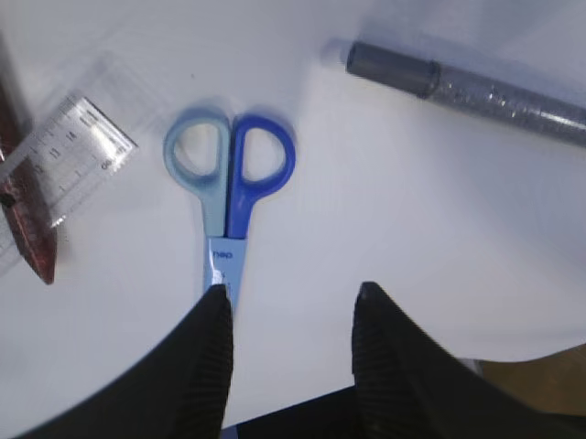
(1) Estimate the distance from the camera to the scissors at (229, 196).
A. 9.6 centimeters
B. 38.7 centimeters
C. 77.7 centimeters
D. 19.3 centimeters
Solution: D.
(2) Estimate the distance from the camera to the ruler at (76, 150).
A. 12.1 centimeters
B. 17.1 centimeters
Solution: B.
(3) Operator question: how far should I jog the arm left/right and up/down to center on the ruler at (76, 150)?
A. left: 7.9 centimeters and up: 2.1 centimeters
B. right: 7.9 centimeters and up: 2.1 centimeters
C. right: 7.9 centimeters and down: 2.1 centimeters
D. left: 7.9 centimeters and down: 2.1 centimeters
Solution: A.
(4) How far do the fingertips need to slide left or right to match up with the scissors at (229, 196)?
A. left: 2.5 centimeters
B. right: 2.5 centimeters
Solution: A.
